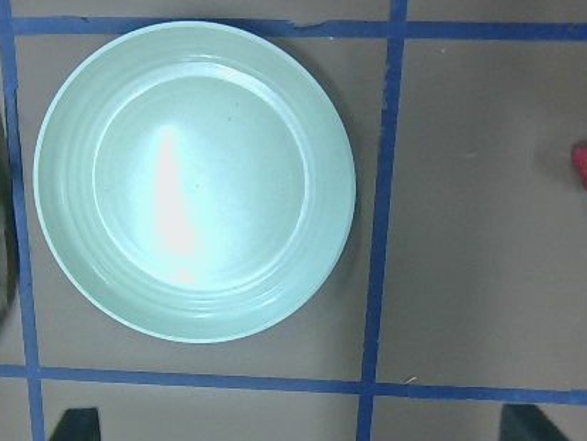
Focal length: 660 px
If the plate at 193,183 were knocked straight sideways toward the closer of the photo's left and right edges, which edge would it head for, right or left?
left
If an object sitting exactly at the photo's centre swapped places with the plate at 193,183, which way would the plate at 193,183 move, right or left?
right
